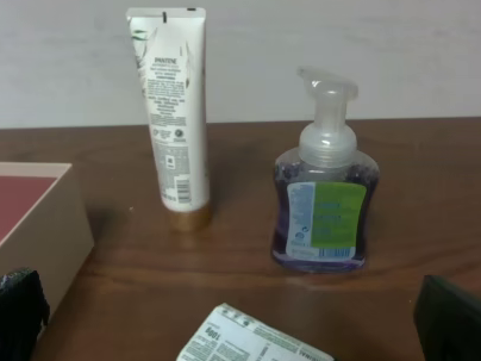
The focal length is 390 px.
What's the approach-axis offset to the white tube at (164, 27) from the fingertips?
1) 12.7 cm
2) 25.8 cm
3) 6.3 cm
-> 2
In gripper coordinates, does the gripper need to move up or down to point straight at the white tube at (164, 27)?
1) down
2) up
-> 2
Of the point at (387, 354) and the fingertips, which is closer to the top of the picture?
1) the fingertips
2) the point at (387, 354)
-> 1
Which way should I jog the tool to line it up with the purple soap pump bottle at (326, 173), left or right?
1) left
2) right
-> 2
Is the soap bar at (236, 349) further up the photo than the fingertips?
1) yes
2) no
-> 2
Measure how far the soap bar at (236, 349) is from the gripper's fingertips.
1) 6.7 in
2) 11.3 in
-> 1
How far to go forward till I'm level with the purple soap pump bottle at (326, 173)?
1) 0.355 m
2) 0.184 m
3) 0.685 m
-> 2
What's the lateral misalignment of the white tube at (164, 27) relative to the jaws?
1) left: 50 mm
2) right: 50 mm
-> 1
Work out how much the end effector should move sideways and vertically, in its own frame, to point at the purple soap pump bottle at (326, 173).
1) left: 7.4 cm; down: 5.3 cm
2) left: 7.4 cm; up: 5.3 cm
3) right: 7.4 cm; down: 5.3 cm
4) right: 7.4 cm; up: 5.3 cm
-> 3
